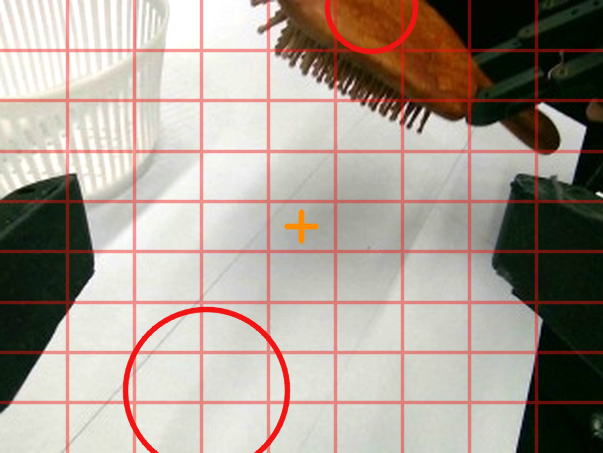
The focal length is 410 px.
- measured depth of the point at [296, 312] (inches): 10
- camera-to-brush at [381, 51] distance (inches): 7
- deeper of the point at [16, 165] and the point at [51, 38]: point at [51, 38]
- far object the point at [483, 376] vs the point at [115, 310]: point at [483, 376]
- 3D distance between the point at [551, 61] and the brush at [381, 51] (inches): 5
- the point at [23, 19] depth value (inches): 9
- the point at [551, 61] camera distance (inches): 10
